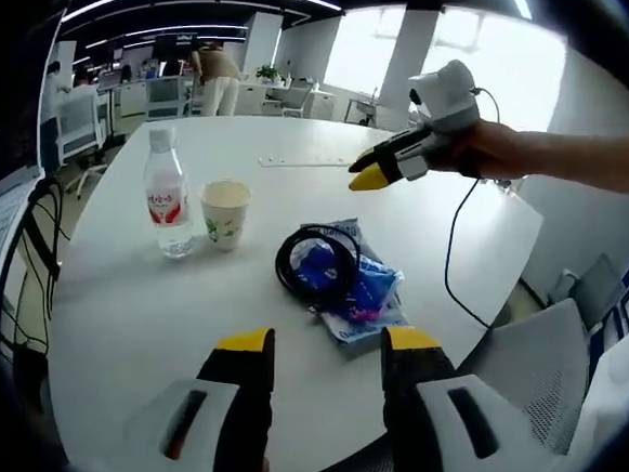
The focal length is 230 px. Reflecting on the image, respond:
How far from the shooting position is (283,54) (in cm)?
451.7

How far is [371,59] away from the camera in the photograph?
113.88 inches

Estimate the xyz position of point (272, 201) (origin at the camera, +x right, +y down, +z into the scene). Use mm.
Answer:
(-82, -65, 432)

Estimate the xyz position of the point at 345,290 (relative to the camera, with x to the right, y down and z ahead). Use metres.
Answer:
(0.038, 0.067, 0.272)

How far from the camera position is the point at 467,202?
70.1 centimetres

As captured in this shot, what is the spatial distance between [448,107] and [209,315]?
348mm

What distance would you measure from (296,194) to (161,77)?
250.6 cm

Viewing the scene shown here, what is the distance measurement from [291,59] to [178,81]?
166.32 inches

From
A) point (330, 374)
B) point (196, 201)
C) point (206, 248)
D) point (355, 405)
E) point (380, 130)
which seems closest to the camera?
point (355, 405)

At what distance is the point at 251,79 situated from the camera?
3.25 m

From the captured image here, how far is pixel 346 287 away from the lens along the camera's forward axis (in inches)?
10.84

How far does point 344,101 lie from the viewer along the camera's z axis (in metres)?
3.25

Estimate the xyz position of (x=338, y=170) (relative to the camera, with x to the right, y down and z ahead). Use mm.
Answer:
(66, -185, 624)

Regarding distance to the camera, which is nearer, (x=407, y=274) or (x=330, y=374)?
(x=330, y=374)

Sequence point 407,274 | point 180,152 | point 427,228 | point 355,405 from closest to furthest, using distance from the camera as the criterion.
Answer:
1. point 355,405
2. point 407,274
3. point 427,228
4. point 180,152

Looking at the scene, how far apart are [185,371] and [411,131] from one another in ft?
1.25

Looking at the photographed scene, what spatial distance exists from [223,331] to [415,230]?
16.41 inches

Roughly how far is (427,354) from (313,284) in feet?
0.68

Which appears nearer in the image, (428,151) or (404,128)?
(428,151)

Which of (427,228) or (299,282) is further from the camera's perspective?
(427,228)

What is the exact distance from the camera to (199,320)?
0.727 feet

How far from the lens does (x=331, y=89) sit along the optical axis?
3.76m

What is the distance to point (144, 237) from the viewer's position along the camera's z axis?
11.31 inches
